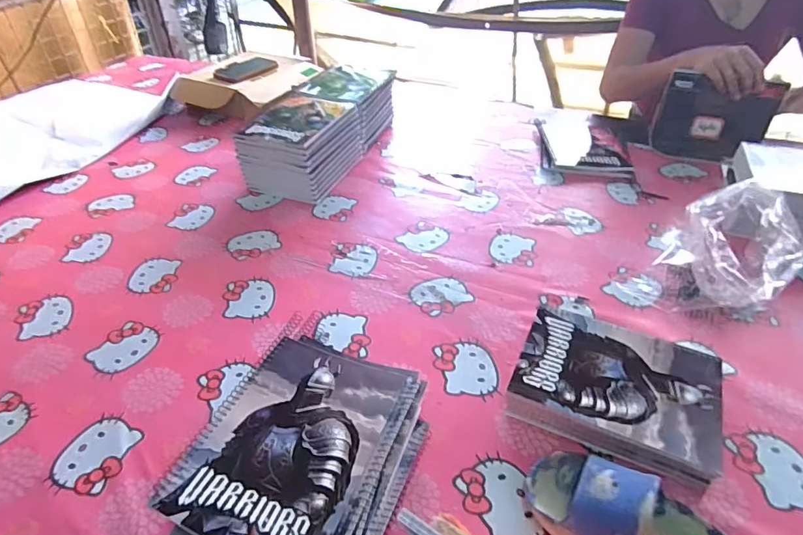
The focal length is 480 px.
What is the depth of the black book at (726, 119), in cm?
98.2
